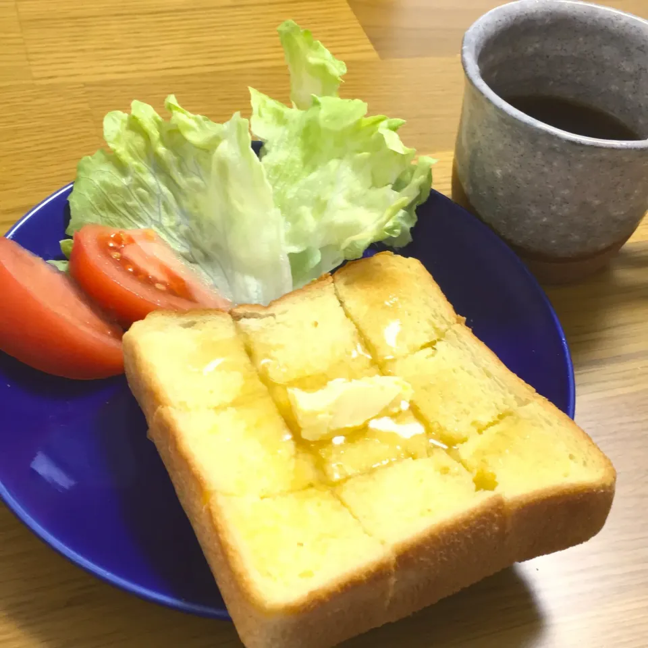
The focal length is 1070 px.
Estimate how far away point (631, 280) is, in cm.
40.6
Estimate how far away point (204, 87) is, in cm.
46.4
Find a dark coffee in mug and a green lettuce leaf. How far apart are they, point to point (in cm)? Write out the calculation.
Dark coffee in mug: at (572, 116), depth ≈ 39.3 cm
Green lettuce leaf: at (188, 196), depth ≈ 39.0 cm
Offset across the image ≈ 14.3 cm
Depth offset = 39.3 - 39.0 = 0.3 cm
Total distance = sqrt(offset across the image^2 + depth offset^2) = sqrt(14.3^2 + 0.3^2) = 14.3 cm
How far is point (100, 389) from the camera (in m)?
0.346
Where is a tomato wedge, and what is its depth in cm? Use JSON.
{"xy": [136, 273], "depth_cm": 36.1}
